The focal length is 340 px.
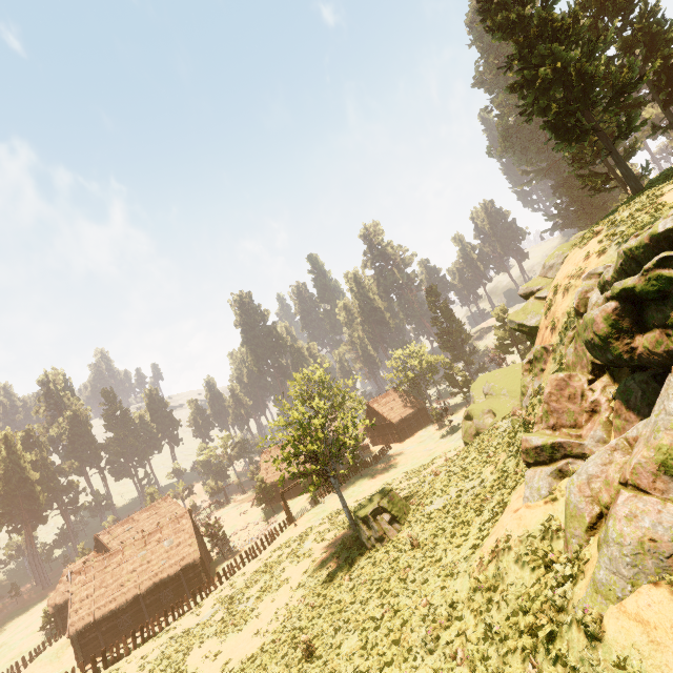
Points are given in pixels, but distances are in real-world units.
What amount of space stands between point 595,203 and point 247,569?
73235 mm

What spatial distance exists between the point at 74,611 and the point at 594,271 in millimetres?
51025

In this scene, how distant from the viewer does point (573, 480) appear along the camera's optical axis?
335 inches

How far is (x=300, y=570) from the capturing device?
2527 centimetres

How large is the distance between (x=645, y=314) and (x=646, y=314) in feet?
0.15

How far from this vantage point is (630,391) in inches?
364

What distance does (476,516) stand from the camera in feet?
51.5

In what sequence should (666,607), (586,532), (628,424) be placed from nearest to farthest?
1. (666,607)
2. (586,532)
3. (628,424)

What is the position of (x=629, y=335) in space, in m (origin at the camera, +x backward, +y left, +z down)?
(-8.36, -7.28, -0.01)

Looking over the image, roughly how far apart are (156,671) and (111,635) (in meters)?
17.1

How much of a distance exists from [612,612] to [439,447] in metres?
35.6

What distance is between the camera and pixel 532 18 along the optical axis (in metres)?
17.7

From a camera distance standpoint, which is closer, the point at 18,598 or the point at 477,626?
the point at 477,626

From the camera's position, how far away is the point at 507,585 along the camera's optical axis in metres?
9.84

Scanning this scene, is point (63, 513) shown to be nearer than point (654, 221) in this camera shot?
No

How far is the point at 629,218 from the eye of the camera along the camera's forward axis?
47.3 ft

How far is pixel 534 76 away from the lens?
687 inches

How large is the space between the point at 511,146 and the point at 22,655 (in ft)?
348

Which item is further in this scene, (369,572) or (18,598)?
(18,598)

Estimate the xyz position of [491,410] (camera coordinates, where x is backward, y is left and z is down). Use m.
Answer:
(-28.33, -13.06, 6.24)

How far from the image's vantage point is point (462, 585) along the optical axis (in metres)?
11.9

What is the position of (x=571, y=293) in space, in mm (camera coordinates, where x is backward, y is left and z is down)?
(-15281, -10673, -1934)

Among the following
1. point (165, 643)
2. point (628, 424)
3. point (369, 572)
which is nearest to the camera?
point (628, 424)
